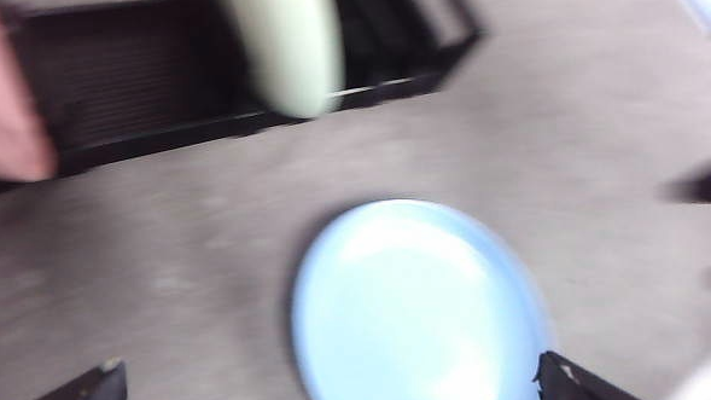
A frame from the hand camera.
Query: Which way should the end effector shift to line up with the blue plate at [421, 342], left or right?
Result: right
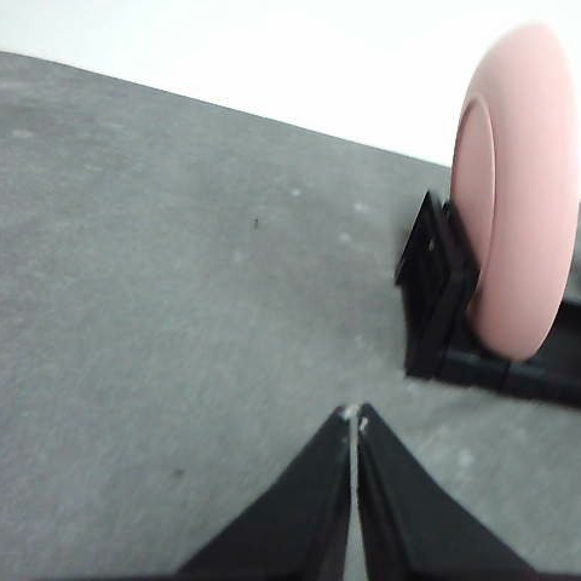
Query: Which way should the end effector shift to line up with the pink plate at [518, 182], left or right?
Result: right
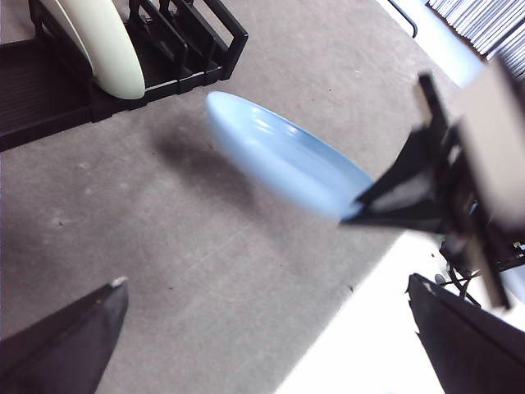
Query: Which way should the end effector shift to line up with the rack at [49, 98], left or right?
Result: left
